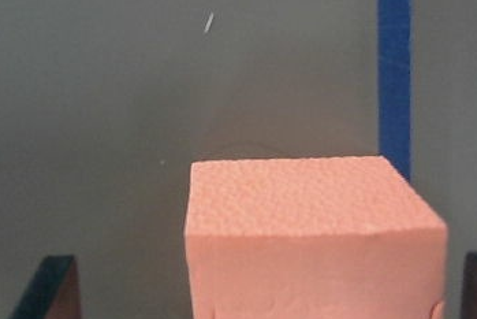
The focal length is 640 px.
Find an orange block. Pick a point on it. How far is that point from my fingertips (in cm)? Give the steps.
Where the fingertips would meet: at (269, 271), depth ≈ 15.9 cm
Orange block: at (316, 255), depth ≈ 14.0 cm
Ahead = object depth − fingertip depth = 14.0 − 15.9 = -1.9 cm
Right of the fingertips ≈ 0.9 cm
Down from the fingertips ≈ -0.8 cm
Distance = √(ahead² + right² + down²) = √((-1.9)² + 0.9² + (-0.8)²) = 2.2 cm
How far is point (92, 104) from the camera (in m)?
0.193
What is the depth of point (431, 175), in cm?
19.8
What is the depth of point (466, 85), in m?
0.193
